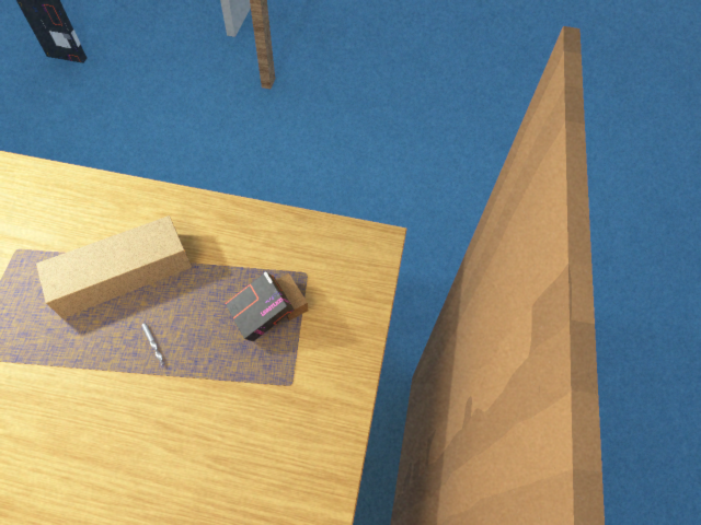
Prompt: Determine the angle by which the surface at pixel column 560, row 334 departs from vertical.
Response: Approx. 0°.

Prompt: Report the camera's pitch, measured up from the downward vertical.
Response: Approx. 31°.

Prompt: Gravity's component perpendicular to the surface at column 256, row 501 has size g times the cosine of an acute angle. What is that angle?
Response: Approx. 0°.

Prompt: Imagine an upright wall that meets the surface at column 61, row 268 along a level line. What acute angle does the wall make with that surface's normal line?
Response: Approx. 0°.

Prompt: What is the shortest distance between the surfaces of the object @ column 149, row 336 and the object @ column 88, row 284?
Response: Approx. 7.5 centimetres.

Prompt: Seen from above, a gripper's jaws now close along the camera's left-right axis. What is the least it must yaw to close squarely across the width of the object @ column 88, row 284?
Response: Approx. 59°.

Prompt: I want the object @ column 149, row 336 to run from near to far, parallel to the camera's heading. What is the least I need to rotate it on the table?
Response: Approx. 37°.

